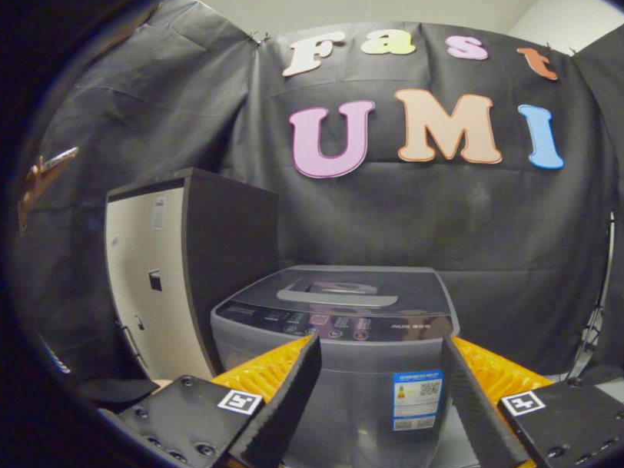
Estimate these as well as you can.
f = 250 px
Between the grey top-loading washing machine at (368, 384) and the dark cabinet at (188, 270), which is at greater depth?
The dark cabinet

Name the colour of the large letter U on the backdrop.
The letter U is pinkish purple.

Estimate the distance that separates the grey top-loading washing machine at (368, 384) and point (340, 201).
61.0 cm

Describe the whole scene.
A grey top-loading washing machine stands in front of a black fabric backdrop, with a tall cabinet-like unit to its left. Colourful letters on the backdrop spell "Fast UMI". Two gripper fingers with yellow-orange inner parts reach in from the bottom of the view.

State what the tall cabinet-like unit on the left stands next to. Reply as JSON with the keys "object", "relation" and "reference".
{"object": "tall cabinet-like unit", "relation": "next to", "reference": "washing machine"}

